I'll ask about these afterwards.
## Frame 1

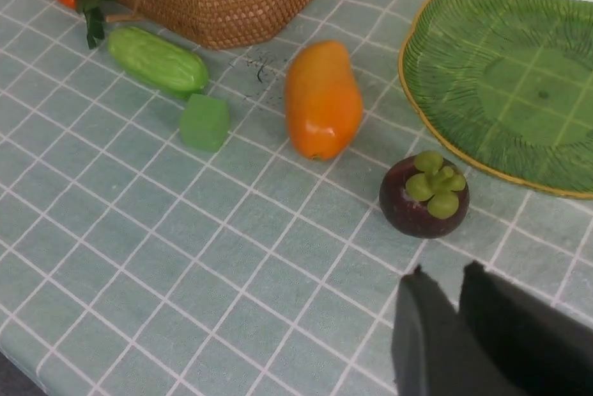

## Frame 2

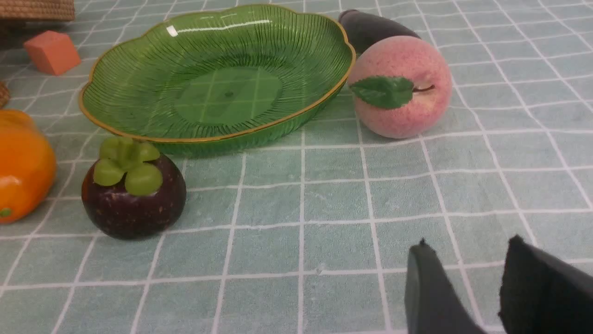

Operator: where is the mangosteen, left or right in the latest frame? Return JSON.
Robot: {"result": "left"}
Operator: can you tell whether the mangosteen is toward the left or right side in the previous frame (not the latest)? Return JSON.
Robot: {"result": "right"}
